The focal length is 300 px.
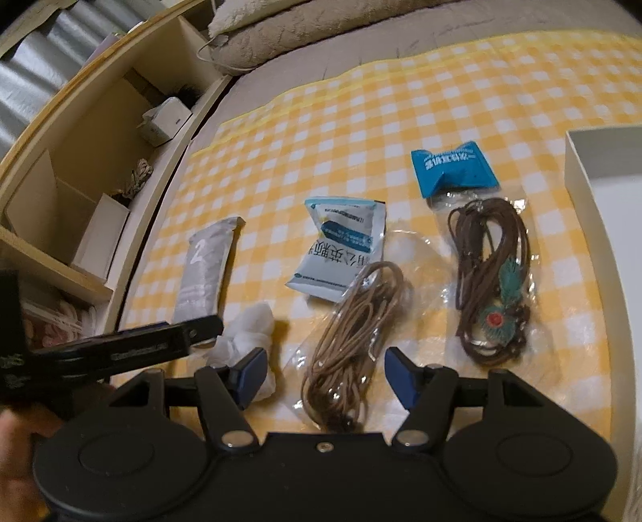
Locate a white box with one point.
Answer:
[602,225]

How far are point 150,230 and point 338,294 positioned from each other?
41.1 cm

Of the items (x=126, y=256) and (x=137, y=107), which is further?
(x=137, y=107)

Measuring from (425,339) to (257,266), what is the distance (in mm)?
170

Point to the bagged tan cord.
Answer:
(353,341)

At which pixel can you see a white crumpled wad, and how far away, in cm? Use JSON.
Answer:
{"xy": [249, 333], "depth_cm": 19.7}

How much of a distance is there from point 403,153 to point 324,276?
0.495 feet

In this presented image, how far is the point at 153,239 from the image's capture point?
1.391 feet

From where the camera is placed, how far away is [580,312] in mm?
133

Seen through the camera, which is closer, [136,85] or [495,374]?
[495,374]

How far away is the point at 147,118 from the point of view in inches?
21.58

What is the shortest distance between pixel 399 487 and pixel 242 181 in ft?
1.259

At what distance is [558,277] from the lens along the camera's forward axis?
15.0 centimetres

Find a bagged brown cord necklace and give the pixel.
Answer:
(494, 277)

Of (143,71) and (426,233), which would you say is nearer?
(426,233)

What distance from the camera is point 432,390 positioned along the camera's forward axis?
0.076 metres

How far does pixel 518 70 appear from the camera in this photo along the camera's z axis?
23.0cm

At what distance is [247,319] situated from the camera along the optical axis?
0.205m

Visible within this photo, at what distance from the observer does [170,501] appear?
0.112 ft

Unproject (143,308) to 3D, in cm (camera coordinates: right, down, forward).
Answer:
(-24.5, 4.1, 34.2)

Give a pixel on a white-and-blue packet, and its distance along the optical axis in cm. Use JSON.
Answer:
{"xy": [341, 249], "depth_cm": 22.1}

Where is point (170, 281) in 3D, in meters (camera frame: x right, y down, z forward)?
(-0.196, 0.004, 0.339)
